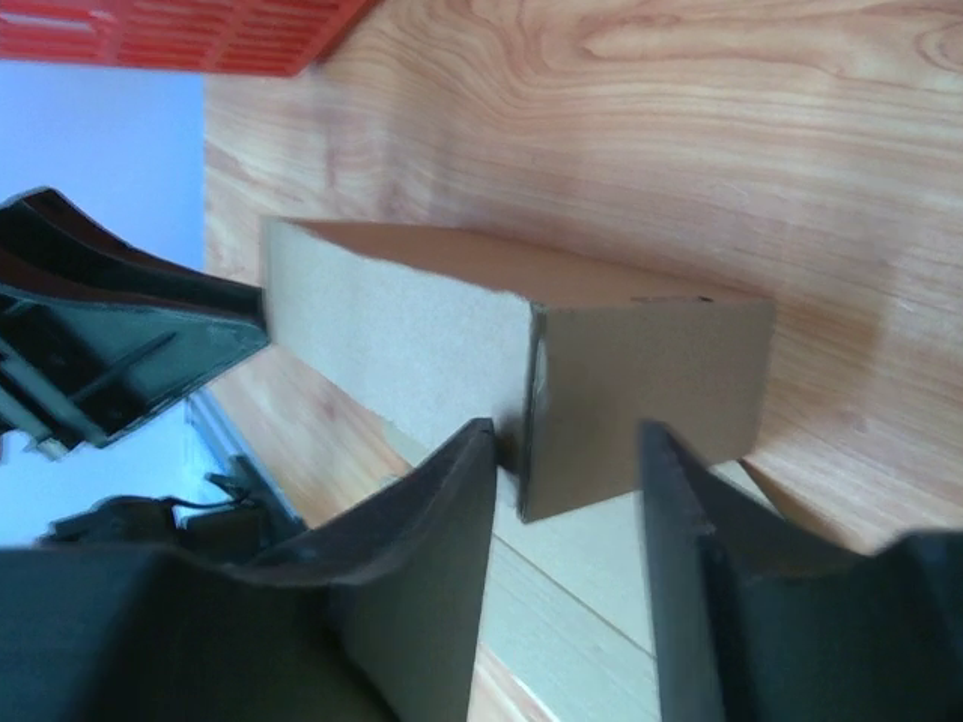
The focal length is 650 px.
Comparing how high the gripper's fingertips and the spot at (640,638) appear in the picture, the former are higher.
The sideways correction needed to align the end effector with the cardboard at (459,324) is 20 mm left.
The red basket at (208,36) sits 339 mm from the gripper's fingertips.
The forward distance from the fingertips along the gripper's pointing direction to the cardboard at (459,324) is 23 mm.
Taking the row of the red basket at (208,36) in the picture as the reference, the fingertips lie below it.
